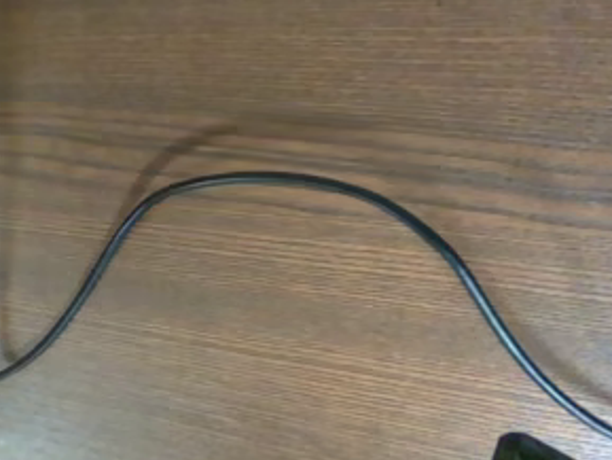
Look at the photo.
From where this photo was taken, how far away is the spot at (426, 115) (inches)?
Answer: 11.4 in
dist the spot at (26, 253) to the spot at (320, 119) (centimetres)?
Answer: 16.3 cm
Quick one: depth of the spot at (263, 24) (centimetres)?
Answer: 29.6 cm
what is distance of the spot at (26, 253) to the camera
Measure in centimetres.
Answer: 33.4 cm
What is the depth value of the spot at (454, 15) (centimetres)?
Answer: 28.3 cm
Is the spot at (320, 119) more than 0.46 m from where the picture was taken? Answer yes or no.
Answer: no
